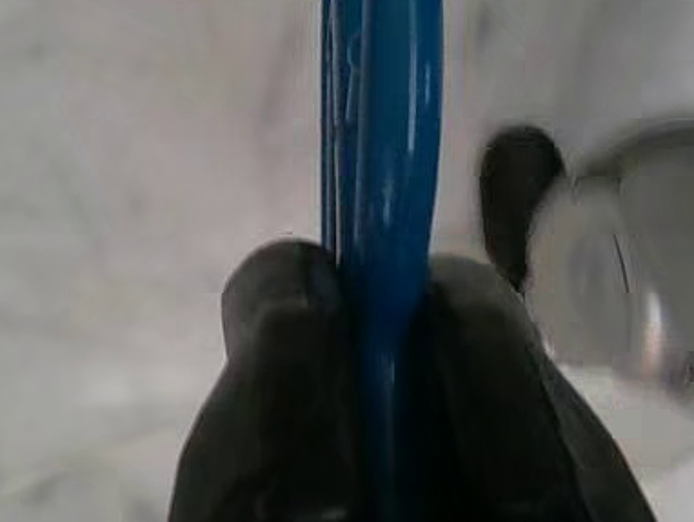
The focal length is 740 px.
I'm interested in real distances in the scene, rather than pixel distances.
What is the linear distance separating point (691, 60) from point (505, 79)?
152 mm

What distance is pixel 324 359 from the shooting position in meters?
0.068

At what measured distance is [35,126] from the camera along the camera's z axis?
64.3 cm

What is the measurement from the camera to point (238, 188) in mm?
646

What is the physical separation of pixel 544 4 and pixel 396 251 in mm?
598

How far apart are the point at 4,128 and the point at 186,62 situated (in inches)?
7.08

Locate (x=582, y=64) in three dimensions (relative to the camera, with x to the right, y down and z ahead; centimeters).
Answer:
(19.6, -16.4, 61.7)

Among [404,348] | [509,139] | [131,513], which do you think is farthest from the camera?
[131,513]

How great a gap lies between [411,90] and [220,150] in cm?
58.5

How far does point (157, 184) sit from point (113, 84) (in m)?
0.097

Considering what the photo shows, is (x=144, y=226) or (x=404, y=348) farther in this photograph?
(x=144, y=226)

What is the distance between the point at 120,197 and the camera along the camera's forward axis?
652 mm

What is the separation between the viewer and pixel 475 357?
0.070 m

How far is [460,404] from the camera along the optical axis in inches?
2.66

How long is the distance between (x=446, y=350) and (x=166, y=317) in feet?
2.053

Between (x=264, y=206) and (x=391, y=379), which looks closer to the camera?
(x=391, y=379)

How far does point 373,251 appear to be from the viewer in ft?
0.251

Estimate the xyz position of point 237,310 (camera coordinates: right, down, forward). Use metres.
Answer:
(-0.012, 0.005, 0.082)

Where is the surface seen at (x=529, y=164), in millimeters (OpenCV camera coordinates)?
(145, -77, 595)

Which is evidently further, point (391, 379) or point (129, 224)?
point (129, 224)

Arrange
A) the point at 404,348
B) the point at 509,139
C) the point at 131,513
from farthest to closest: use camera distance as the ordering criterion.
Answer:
the point at 131,513 > the point at 509,139 > the point at 404,348

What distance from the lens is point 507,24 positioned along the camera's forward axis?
24.21 inches

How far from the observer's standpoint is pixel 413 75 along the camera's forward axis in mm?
73
